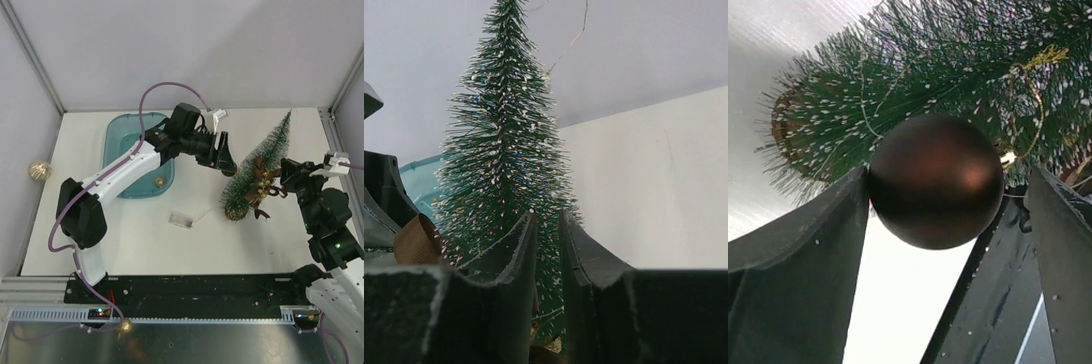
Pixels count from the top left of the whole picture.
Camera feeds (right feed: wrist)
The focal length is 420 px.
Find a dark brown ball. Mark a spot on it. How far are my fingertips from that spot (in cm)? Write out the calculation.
Where the fingertips would meet: at (949, 176), depth ~ 14.9 cm
Dark brown ball: at (935, 180), depth ~ 13.6 cm
Ahead = object depth - fingertip depth = 13.6 - 14.9 = -1.3 cm
Right of the fingertips ~ -0.4 cm
Down from the fingertips ~ 0.0 cm
Total distance = sqrt(ahead**2 + right**2 + down**2) = sqrt((-1.3)**2 + (-0.4)**2 + 0.0**2) = 1.4 cm
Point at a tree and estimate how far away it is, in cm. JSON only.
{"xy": [1090, 27], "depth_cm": 16.5}
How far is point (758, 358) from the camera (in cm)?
7.0
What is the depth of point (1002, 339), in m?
0.481
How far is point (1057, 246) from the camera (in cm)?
11.1
